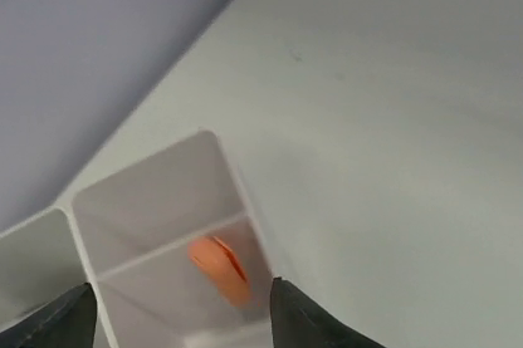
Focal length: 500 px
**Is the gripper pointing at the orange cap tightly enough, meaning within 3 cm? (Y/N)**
N

